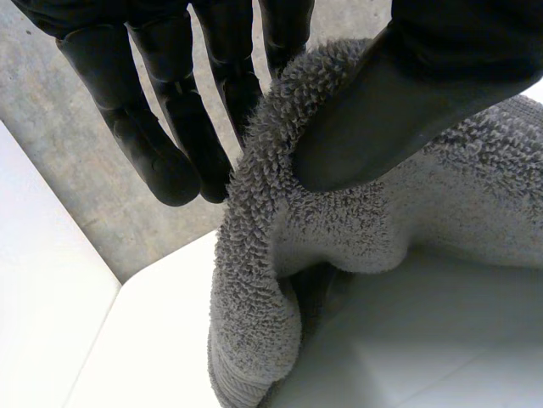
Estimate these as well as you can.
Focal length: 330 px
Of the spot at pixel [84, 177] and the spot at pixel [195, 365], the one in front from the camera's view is the spot at pixel [195, 365].
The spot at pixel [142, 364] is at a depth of 40 cm.
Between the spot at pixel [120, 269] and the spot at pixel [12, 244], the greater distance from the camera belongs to the spot at pixel [120, 269].
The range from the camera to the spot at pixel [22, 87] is 59 cm.
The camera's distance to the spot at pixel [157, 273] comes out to 65 cm.
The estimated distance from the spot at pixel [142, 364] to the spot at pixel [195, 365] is 9 cm.
